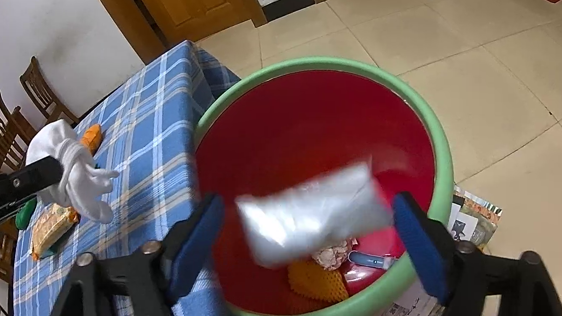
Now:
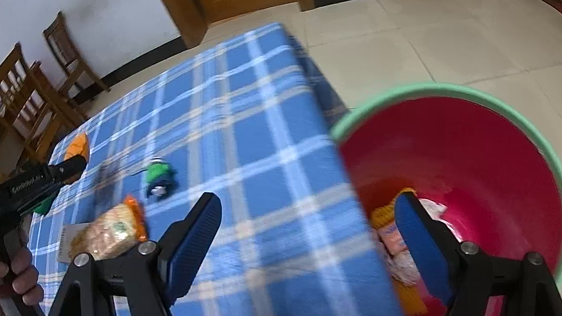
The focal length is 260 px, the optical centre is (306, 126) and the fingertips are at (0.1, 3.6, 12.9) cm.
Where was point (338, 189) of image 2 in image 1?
[177, 157]
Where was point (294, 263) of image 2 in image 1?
[143, 215]
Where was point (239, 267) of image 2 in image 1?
[118, 224]
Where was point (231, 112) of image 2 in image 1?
[136, 117]
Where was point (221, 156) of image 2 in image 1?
[123, 150]
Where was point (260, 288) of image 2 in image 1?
[125, 237]
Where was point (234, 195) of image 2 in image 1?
[124, 175]
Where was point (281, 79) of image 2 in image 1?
[170, 85]
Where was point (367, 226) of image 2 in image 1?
[189, 183]
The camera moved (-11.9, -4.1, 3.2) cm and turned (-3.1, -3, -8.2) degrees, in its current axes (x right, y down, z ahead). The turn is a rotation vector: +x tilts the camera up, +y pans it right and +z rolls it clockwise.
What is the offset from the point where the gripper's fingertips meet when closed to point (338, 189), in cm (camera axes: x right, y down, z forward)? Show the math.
Same point in image 1: (177, 157)
Lens distortion: too large to triangulate
Depth ≈ 16.9 cm
Right of the camera = (x − centre x) × depth ÷ focal length = (338 − 306) × 16.9 ÷ 260 = 2.1 cm
Down from the camera = (y − centre y) × depth ÷ focal length = (189 − 126) × 16.9 ÷ 260 = 4.1 cm
From the fingertips = (right, down, depth) − fingertips = (2.1, 4.1, 16.9) − (0.1, 3.6, 12.9) = (2.0, 0.5, 4.0) cm
Is that point where the fingertips would close? no
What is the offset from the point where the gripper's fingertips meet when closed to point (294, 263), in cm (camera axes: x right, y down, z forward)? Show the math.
Same point in image 1: (143, 215)
Lens distortion: too large to triangulate
Depth ≈ 14.3 cm
Right of the camera ≈ -0.8 cm
Down from the camera ≈ 8.4 cm
From the fingertips = (right, down, depth) − fingertips = (-0.8, 8.4, 14.3) − (0.1, 3.6, 12.9) = (-0.9, 4.8, 1.4) cm
Is that point where the fingertips would close? no
